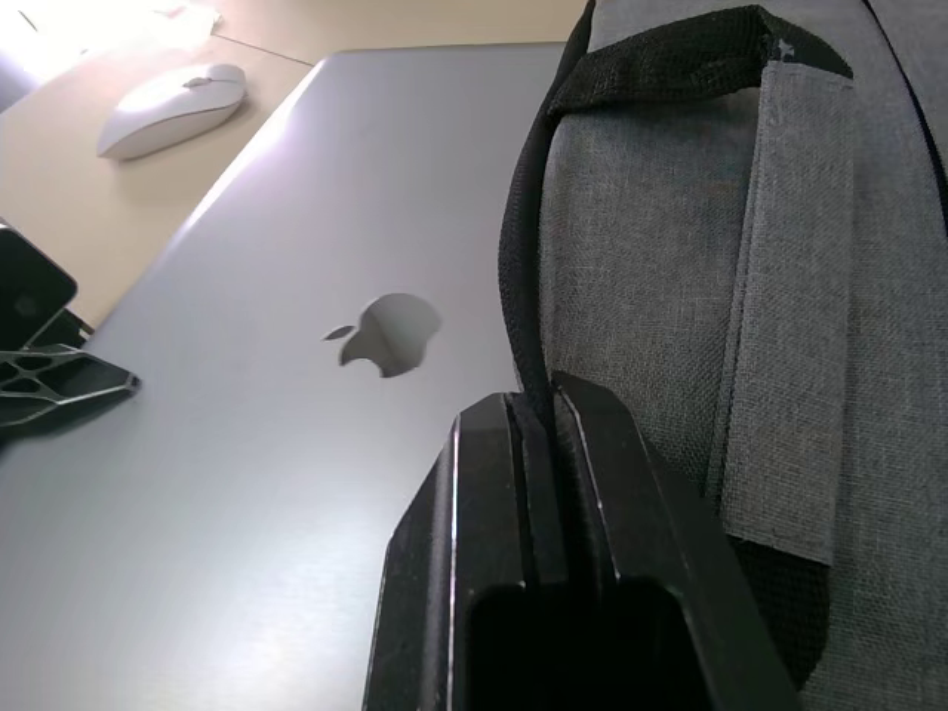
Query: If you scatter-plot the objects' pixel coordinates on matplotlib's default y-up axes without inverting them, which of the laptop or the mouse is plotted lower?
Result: The mouse.
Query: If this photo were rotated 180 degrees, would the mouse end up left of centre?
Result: No.
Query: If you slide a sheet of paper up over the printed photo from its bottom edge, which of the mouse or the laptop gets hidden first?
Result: The laptop.
